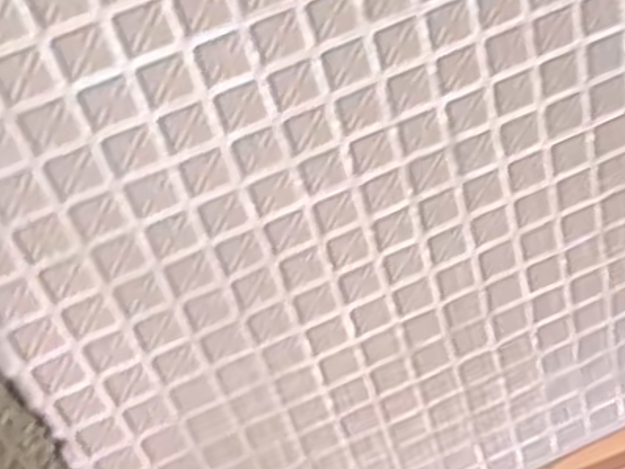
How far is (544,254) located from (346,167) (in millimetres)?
139

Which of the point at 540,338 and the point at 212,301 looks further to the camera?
the point at 540,338

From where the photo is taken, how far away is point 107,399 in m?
0.482

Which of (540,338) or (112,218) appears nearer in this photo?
(112,218)

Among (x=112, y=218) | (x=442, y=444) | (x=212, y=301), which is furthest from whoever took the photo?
(x=442, y=444)

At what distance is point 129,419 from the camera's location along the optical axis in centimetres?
49.5

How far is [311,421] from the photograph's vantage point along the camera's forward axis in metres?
0.537

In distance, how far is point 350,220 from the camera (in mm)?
464

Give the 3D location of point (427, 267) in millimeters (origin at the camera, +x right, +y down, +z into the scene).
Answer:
(60, 17, 497)

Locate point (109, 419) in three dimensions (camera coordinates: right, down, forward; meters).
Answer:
(-0.099, 0.090, 0.490)

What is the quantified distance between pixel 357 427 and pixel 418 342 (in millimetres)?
63

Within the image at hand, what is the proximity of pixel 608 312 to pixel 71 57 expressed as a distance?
346 millimetres

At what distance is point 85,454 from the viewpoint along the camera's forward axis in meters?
0.498

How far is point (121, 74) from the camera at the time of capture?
0.385m

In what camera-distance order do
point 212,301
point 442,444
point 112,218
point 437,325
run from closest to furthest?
point 112,218 < point 212,301 < point 437,325 < point 442,444

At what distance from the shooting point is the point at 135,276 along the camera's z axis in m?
0.444

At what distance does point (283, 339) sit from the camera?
1.623 feet

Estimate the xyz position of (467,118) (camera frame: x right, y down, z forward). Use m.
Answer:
(0.073, -0.055, 0.448)

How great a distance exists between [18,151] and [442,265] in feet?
0.719

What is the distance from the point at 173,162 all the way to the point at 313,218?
0.075m

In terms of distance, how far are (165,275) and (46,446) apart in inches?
4.34

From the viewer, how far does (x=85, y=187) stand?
0.411 metres
